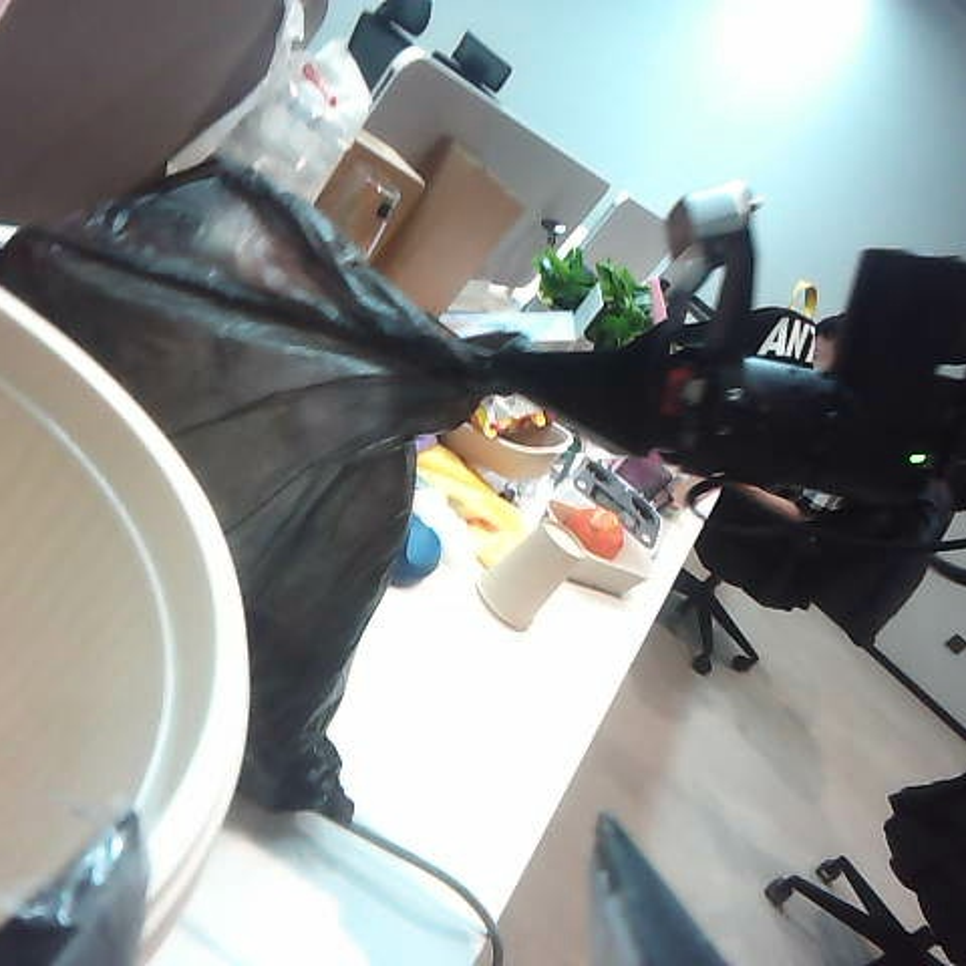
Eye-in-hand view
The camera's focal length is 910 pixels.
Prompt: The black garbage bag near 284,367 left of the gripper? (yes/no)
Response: yes

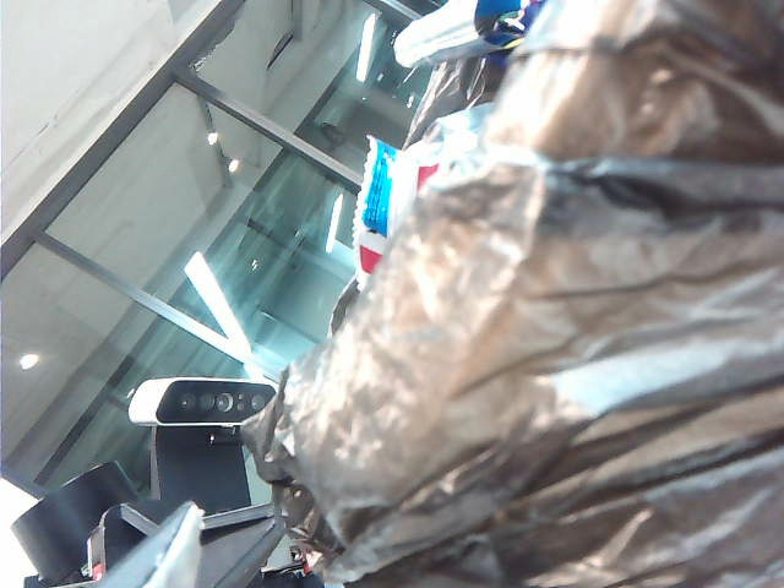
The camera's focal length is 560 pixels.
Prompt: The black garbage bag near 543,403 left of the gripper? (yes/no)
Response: no

